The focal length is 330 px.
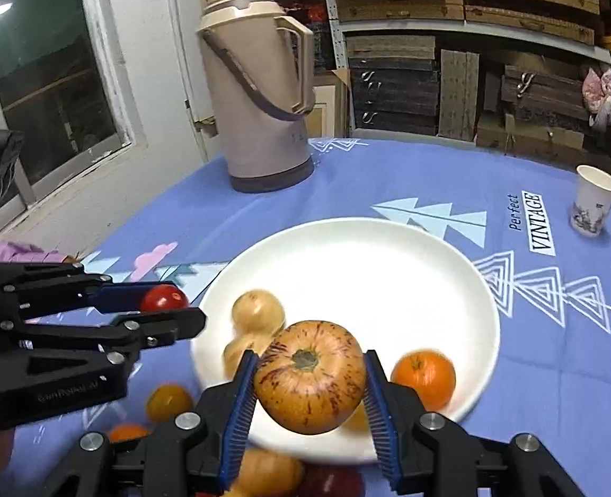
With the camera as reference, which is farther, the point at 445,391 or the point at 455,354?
the point at 455,354

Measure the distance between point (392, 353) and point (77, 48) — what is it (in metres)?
1.665

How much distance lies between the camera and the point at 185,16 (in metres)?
1.228

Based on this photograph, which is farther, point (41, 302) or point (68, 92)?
point (68, 92)

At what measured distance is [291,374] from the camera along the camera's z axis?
0.097 metres

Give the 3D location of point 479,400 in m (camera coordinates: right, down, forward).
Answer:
(0.133, 0.112, 0.201)

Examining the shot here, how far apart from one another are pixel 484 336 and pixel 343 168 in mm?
412

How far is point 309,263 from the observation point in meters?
0.350

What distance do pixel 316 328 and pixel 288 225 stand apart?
34.0 centimetres

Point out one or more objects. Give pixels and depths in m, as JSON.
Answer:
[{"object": "striped orange fruit", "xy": [311, 376], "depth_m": 0.096}]

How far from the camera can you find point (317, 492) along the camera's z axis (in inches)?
5.78

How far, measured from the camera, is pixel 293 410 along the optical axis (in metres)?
0.090

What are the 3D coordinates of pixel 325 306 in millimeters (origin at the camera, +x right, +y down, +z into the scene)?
(19, 55, 302)

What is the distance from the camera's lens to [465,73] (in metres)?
1.074

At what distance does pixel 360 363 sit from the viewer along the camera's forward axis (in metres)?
0.101

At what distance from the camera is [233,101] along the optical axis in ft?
1.533

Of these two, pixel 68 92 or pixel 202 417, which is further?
pixel 68 92

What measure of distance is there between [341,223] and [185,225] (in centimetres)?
27.2
